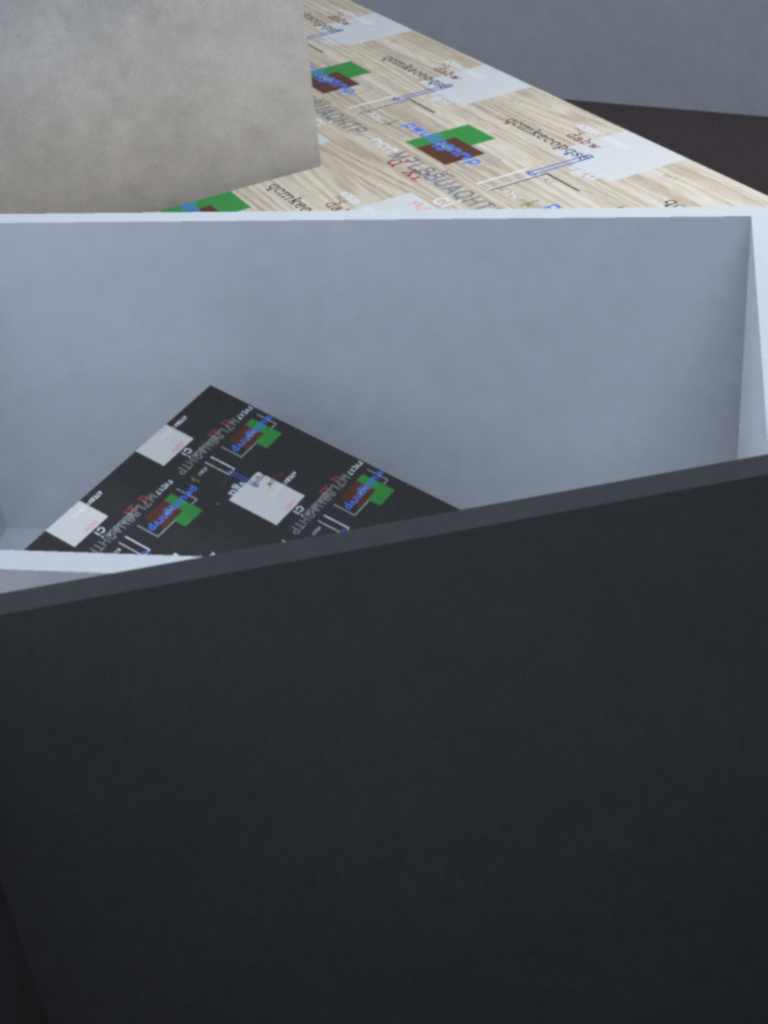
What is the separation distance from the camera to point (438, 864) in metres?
0.413

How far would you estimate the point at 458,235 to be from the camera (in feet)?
2.077

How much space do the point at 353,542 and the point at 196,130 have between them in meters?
0.798

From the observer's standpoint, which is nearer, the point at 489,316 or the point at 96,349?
the point at 489,316

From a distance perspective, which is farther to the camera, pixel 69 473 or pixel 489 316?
pixel 69 473

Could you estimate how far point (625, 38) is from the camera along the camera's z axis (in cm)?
366.8

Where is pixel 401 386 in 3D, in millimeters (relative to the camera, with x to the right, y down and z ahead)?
(8, -57, 680)

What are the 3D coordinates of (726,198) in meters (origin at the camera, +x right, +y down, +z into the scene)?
(0.236, -0.216, 1.037)

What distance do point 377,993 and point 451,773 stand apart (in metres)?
0.086

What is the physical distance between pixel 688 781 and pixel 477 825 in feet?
0.197

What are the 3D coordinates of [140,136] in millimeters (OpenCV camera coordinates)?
(-173, -267, 1069)

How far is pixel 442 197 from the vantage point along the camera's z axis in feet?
3.542

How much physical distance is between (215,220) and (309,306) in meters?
0.055

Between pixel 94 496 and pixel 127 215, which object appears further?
pixel 127 215

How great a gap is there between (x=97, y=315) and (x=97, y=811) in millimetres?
354

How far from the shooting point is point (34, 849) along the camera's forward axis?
38.1 centimetres

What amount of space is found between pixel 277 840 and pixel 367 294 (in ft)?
1.043

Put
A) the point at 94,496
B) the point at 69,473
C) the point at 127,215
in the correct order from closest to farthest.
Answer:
the point at 94,496 → the point at 127,215 → the point at 69,473

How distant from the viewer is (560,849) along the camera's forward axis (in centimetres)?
41.9

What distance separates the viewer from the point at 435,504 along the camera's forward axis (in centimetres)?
62.9

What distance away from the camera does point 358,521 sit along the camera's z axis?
0.619 meters

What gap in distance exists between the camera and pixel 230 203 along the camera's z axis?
3.619 feet

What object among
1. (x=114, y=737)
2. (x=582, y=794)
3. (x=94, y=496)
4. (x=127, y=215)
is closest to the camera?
(x=114, y=737)
